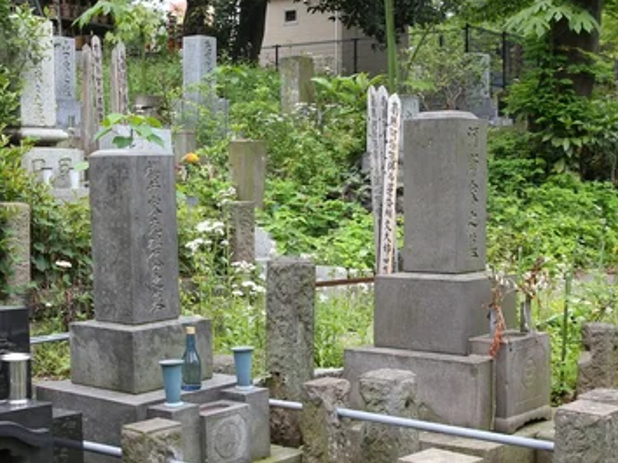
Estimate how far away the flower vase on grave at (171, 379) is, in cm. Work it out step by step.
Edges: (172, 359), (172, 405)
Actual size: about 24.6 cm
Size in the image = 405 - 359 = 46 px
Focal length: about 960 px
Distance = focal length * actual size / size in the image = 960 * 24.6 / 46 = 513.4 cm
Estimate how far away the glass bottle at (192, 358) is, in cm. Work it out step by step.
Edges: (192, 325), (192, 391)
Actual size: about 37.0 cm
Size in the image = 391 - 325 = 66 px
Distance = focal length * actual size / size in the image = 960 * 37.0 / 66 = 538.2 cm
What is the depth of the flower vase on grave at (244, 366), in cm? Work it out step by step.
Edges: (243, 345), (243, 387)
Actual size: about 24.7 cm
Size in the image = 387 - 345 = 42 px
Distance = focal length * actual size / size in the image = 960 * 24.7 / 42 = 564.6 cm
